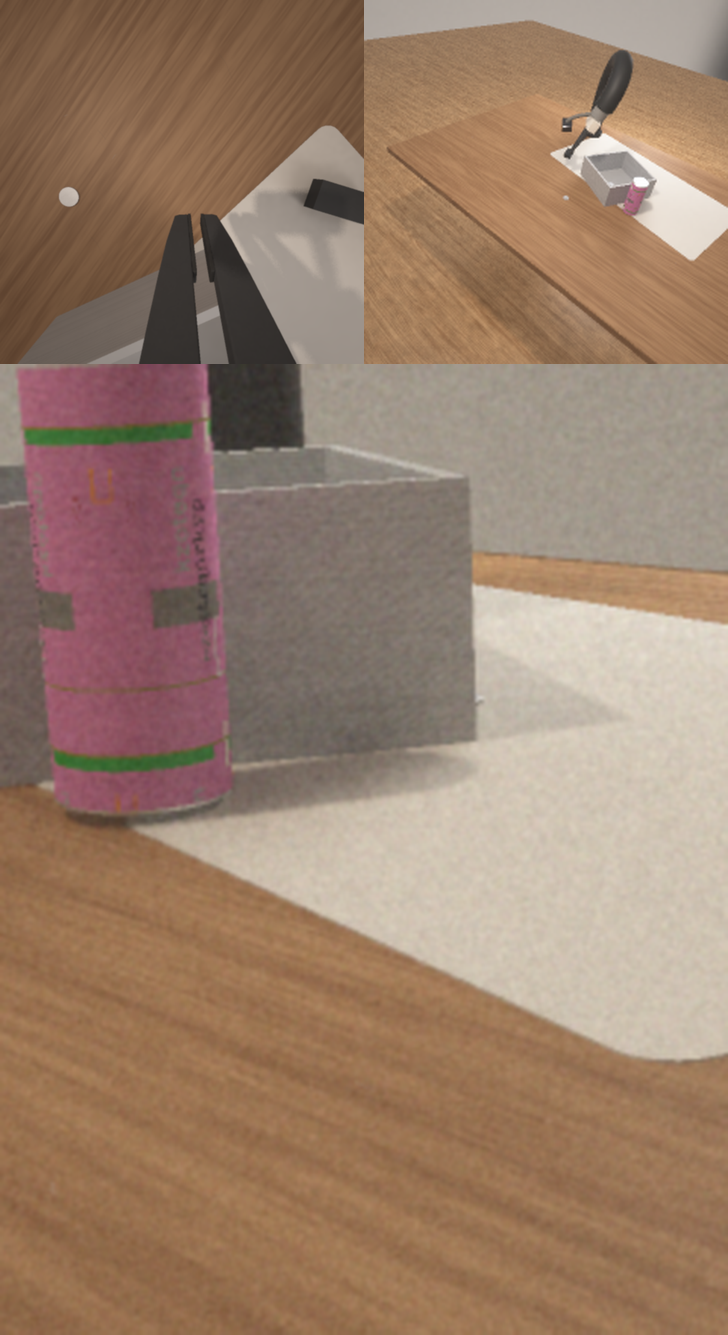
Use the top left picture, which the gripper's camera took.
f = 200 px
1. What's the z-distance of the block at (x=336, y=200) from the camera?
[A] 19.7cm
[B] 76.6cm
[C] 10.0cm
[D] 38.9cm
A
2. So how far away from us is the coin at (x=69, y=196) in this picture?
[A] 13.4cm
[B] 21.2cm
B
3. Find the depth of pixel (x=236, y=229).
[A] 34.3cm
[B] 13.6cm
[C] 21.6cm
C
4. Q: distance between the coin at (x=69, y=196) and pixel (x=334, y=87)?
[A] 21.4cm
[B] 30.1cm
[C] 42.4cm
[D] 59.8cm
B
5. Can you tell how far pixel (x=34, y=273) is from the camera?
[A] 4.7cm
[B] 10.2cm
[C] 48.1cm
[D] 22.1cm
D
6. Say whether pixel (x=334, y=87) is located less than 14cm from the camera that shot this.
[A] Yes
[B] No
B
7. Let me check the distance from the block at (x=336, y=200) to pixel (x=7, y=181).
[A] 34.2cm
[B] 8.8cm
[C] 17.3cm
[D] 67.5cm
A
